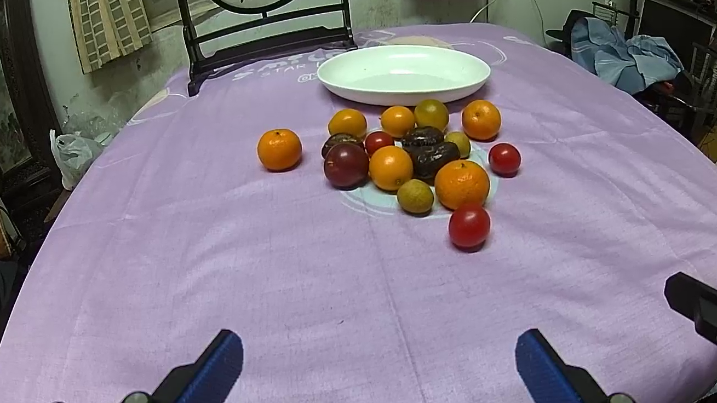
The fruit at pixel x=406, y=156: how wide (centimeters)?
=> Looks like 3.6 centimeters.
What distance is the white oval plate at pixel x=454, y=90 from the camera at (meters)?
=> 0.371 meters, roughly.
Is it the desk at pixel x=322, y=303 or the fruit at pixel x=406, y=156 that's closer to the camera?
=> Should be the desk.
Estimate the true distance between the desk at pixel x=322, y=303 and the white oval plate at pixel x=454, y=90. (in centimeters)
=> Straight line: 29.9 centimeters.
